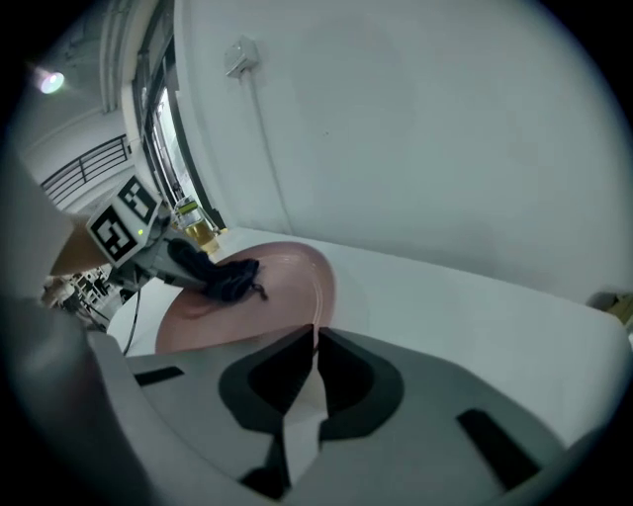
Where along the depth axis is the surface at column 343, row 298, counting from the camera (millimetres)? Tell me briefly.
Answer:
The estimated depth of the surface at column 343, row 298 from the camera is 195 mm.
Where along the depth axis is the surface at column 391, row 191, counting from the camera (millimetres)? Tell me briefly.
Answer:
The estimated depth of the surface at column 391, row 191 from the camera is 257 mm.
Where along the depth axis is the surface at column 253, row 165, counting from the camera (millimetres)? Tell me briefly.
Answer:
The estimated depth of the surface at column 253, row 165 from the camera is 369 mm.
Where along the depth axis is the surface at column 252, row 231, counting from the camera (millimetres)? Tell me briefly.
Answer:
The estimated depth of the surface at column 252, row 231 from the camera is 475 mm.
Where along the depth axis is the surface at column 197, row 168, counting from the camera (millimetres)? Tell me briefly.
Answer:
The estimated depth of the surface at column 197, row 168 from the camera is 1045 mm.
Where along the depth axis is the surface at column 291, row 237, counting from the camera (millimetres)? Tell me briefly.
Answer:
The estimated depth of the surface at column 291, row 237 from the camera is 373 mm.
